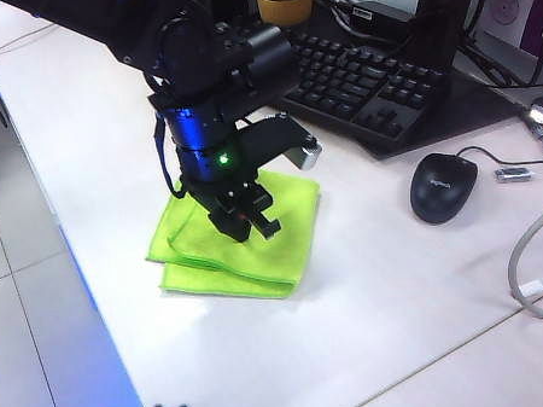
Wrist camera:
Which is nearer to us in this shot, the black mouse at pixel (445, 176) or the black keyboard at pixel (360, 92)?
the black mouse
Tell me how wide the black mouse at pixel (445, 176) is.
~5.9 centimeters
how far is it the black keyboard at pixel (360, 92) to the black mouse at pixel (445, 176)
~17.0 centimeters
